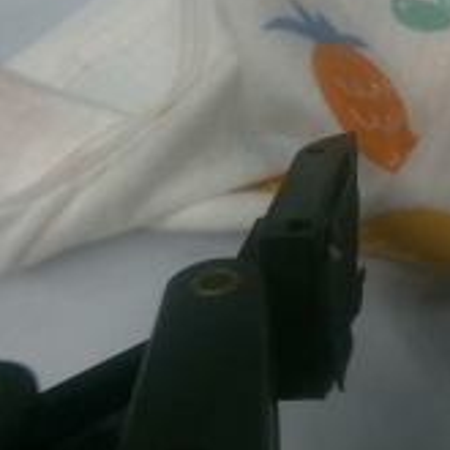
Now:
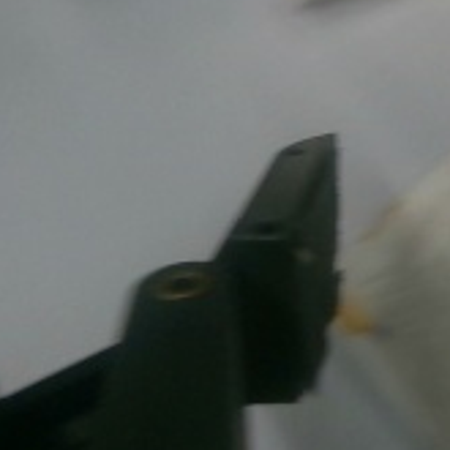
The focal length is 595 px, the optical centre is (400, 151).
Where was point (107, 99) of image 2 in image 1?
out of view
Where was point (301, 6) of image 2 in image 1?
out of view
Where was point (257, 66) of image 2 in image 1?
out of view
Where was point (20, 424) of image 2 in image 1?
on the gripper
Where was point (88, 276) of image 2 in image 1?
out of view
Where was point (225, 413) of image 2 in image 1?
on the gripper
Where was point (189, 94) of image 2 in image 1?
out of view
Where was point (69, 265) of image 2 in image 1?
out of view
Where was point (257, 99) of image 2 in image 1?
out of view
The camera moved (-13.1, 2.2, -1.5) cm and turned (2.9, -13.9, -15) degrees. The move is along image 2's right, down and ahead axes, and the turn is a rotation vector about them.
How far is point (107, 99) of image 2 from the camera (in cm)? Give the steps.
Same point in image 1: out of view, so can't triangulate
Estimated depth ≈ 17.0 cm
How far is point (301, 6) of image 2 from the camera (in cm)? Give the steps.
Same point in image 1: out of view, so can't triangulate
Estimated depth ≈ 18.6 cm
